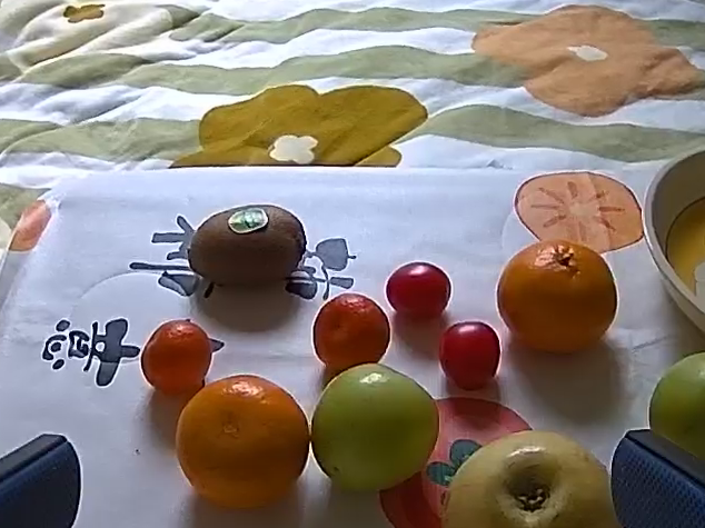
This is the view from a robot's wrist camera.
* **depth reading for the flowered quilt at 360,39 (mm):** 1067
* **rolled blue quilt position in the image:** rolled blue quilt not visible
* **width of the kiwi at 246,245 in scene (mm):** 46
